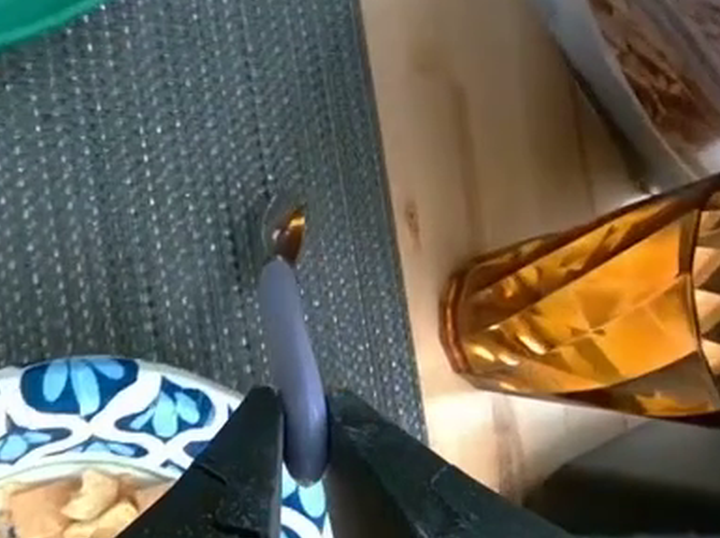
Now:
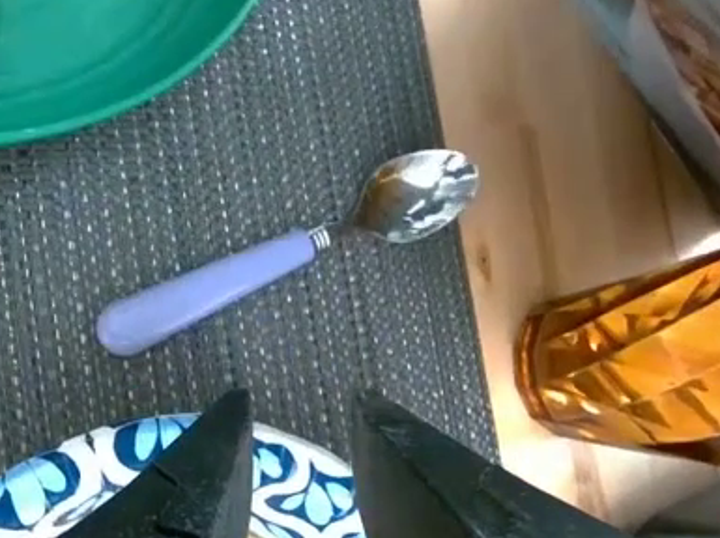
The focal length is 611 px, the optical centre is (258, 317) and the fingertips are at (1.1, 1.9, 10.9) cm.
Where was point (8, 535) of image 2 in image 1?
out of view
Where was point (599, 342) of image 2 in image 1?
[514, 292]
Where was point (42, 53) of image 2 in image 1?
out of view
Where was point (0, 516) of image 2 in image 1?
out of view
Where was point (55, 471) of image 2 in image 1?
out of view
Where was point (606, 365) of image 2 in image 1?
[523, 317]
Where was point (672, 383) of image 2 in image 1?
[580, 333]
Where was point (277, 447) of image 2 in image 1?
[195, 392]
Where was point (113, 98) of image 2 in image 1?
[18, 22]
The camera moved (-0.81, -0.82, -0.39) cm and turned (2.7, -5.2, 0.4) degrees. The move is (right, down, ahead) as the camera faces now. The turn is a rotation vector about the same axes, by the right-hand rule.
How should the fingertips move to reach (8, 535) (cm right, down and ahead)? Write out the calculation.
Match in image 1: out of view, so can't triangulate
Depth ≈ 14.5 cm
Right of the camera = (x - centre x) × depth / focal length = (8 - 258) × 14.5 / 611 = -5.9 cm
Down from the camera = (y - centre y) × depth / focal length = (535 - 317) × 14.5 / 611 = 5.2 cm
Offset = (right, down, depth) - fingertips = (-5.9, 5.2, 14.5) - (1.1, 1.9, 10.9) = (-7.0, 3.3, 3.6) cm
Between the fingers? no
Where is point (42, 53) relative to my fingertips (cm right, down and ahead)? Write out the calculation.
Match in image 1: out of view, so can't triangulate
Depth ≈ 19.8 cm
Right of the camera = (x - centre x) × depth / focal length = (42 - 258) × 19.8 / 611 = -7.0 cm
Down from the camera = (y - centre y) × depth / focal length = (53 - 317) × 19.8 / 611 = -8.6 cm
Offset = (right, down, depth) - fingertips = (-7.0, -8.6, 19.8) - (1.1, 1.9, 10.9) = (-8.1, -10.5, 8.9) cm
Between the fingers? no
